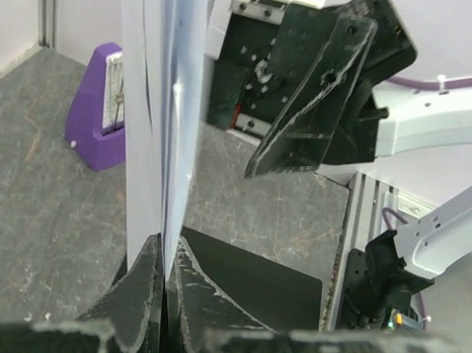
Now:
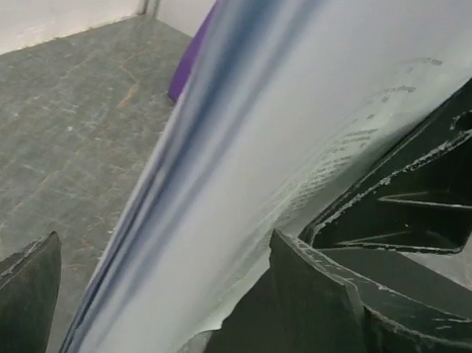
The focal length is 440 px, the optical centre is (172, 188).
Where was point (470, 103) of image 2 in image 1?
moved
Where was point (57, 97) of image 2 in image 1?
out of view
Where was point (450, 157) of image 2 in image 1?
moved
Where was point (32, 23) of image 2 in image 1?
out of view
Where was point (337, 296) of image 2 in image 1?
on the gripper
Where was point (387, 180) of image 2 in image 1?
moved
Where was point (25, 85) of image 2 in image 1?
out of view
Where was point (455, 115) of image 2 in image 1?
moved
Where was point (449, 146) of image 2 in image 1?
moved
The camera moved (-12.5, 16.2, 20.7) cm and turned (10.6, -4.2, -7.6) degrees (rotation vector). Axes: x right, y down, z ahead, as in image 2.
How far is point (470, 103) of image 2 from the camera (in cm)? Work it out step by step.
Same point in image 1: it moved, so can't triangulate
Estimated depth ≈ 17.7 cm
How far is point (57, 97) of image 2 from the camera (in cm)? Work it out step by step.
Same point in image 1: out of view, so can't triangulate
Estimated depth ≈ 51.9 cm
